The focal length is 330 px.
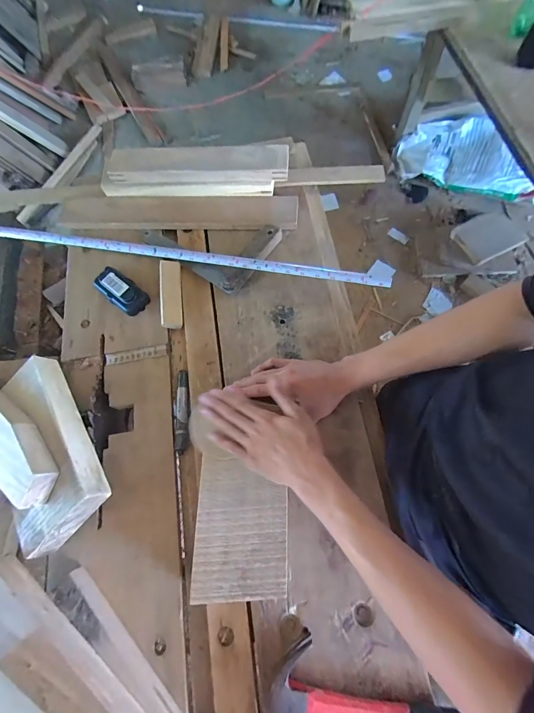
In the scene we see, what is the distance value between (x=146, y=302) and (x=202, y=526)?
37.8 cm

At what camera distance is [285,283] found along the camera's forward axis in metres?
0.568

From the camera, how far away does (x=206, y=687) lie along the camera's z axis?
42.4 cm

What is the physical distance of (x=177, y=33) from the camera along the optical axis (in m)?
2.028

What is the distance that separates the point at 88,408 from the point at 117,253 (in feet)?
0.984

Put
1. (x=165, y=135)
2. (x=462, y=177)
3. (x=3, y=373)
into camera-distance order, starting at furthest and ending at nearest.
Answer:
1. (x=165, y=135)
2. (x=462, y=177)
3. (x=3, y=373)

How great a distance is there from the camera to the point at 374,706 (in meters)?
0.378

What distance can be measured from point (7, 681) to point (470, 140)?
2281 millimetres

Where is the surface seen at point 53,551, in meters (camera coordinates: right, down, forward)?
(-0.301, 0.274, 0.463)

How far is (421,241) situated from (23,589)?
5.803ft

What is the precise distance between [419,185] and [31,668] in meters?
2.074

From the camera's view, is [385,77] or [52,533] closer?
[52,533]

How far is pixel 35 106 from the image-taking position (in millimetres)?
1864

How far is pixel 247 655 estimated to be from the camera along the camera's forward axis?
41.1 cm

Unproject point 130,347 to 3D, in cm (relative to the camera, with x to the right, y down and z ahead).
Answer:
(-23.9, -1.5, 57.4)

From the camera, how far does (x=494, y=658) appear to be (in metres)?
0.252

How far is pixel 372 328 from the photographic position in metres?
1.465

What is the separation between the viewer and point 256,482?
44.2 cm

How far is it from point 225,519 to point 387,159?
1.886m

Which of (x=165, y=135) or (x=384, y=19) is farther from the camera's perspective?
(x=165, y=135)

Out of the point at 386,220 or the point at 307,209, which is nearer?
the point at 307,209

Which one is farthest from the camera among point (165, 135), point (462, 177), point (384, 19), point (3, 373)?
point (165, 135)

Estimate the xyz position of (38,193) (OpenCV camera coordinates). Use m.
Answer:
(-0.463, -0.331, 0.667)
